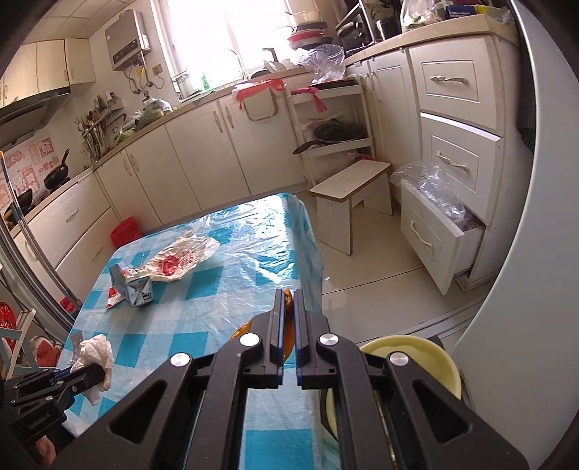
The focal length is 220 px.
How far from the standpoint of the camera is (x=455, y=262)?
17.43 inches

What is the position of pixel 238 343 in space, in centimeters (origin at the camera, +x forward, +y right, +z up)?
(7.4, -1.9, -3.7)

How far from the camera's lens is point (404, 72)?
0.476 m

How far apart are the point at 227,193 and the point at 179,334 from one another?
124.9 cm

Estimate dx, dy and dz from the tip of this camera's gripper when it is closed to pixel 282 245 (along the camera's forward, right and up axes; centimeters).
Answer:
(19.2, -1.2, 3.3)

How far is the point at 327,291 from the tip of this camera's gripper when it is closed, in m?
0.664

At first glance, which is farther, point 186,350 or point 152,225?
point 152,225

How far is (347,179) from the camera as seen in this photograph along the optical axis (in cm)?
82.5

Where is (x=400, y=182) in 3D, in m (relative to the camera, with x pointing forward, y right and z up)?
(0.603, 0.337, 0.182)

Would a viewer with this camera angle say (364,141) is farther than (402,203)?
Yes

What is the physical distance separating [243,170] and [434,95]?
1113mm

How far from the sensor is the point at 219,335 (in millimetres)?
221

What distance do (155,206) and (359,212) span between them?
53.30 inches

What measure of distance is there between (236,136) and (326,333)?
4.251 feet

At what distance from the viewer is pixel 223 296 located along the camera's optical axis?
27.0cm

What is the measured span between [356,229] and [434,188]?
19.45 inches

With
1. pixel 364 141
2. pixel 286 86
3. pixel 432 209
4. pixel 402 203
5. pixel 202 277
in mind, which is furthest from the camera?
pixel 364 141

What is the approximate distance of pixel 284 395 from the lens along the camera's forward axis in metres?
0.151

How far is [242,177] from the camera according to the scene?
1319 millimetres

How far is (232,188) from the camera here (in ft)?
4.462

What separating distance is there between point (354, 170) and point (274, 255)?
720mm

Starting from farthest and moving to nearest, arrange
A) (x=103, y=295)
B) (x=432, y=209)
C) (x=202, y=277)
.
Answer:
(x=432, y=209) → (x=103, y=295) → (x=202, y=277)

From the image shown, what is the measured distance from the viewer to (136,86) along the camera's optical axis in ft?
3.969

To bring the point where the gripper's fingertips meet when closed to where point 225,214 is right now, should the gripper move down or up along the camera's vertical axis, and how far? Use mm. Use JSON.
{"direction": "up", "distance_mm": 95}

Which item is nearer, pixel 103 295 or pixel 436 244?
pixel 103 295

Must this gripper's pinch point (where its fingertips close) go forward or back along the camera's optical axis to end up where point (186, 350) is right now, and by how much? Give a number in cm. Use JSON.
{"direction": "forward", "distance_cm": 8.3}

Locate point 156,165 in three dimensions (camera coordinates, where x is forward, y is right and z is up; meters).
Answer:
(1.213, -0.872, 0.505)
